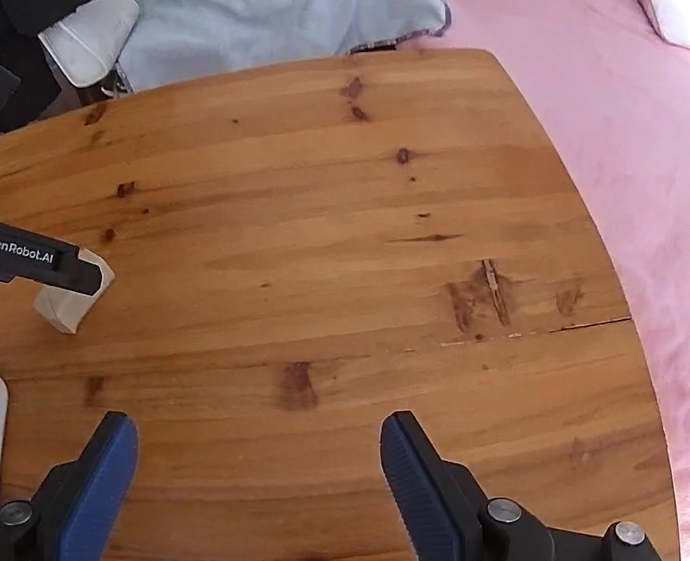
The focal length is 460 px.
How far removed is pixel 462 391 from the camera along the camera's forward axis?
0.813ft

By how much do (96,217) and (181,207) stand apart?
0.075 meters

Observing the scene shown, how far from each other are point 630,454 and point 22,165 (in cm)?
55.9

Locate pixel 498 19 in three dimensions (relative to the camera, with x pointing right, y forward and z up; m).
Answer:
(0.271, 0.641, 0.417)

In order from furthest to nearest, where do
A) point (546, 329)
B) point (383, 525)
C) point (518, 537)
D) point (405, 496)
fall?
point (546, 329), point (383, 525), point (405, 496), point (518, 537)

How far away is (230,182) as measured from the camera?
1.102 feet

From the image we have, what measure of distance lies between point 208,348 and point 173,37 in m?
0.563

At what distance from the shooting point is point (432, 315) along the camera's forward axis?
27.2cm

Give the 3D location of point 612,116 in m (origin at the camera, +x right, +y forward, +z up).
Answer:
(0.378, 0.531, 0.221)

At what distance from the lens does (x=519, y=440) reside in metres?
0.232

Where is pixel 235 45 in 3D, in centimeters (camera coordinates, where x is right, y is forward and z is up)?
(-15.1, 63.1, 36.3)

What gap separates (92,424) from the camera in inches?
9.46

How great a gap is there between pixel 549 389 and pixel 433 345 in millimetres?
76

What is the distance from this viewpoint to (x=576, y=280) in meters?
0.281

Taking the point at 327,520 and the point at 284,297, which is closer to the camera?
the point at 327,520

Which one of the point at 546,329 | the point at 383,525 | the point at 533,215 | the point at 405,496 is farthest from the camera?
the point at 533,215

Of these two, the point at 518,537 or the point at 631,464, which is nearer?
the point at 518,537

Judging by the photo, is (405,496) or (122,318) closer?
(405,496)

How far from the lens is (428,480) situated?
3.47 inches

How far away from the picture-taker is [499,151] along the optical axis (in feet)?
1.125

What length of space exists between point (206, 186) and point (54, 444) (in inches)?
8.49

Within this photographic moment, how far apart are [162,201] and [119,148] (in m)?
0.095

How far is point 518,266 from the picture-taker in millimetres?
289
